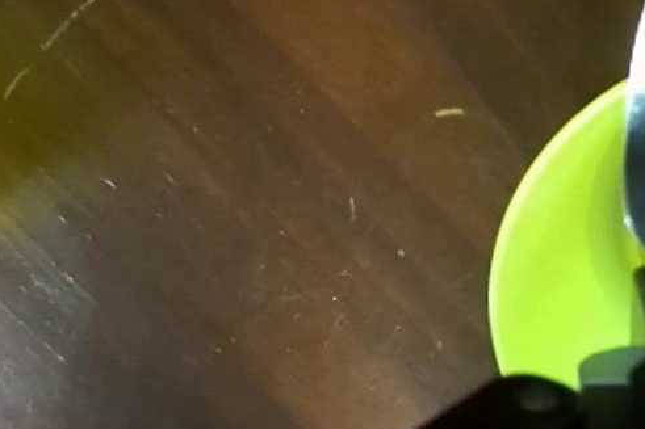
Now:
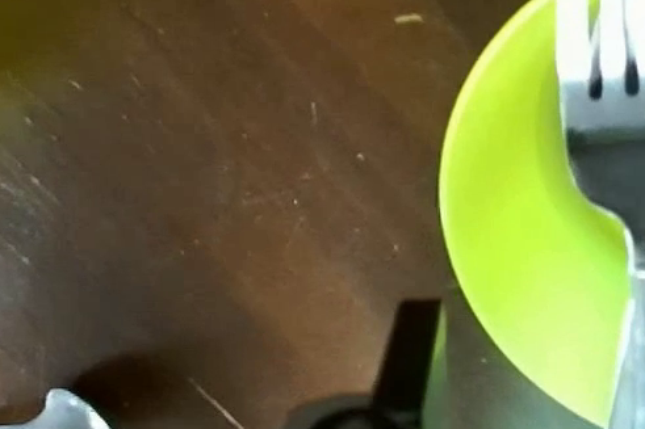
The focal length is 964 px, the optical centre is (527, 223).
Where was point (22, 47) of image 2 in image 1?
[56, 146]
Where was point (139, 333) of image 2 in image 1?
out of view
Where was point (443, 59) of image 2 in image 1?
[486, 154]
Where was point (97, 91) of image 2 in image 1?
[131, 188]
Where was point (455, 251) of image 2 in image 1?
[503, 364]
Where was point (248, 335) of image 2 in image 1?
out of view
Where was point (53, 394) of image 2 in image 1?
out of view
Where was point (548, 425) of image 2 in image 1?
out of view
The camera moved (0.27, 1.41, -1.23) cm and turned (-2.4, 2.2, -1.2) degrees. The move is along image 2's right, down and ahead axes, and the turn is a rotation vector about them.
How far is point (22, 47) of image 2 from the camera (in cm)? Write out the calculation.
Same point in image 1: (56, 146)
Lens distortion: small
Corrected for the turn = (56, 146) rotated by (2.4, -2.2, 1.2) degrees = (9, 93)
Disparity in y = 93 - 47 = 46 px
Pixels from centre = 93 - 223 = -130 px
Depth = (focal length * move down - pixels from centre * move ahead) / disparity = (964 * 1.41 - (-130) * (-1.23)) / 46 = (1359.24 - 159.9) / 46 = 1199.34 / 46 = 26.1 cm
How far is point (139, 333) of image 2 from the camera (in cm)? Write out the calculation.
Same point in image 1: out of view, so can't triangulate
Depth by eye: about 31.0 cm
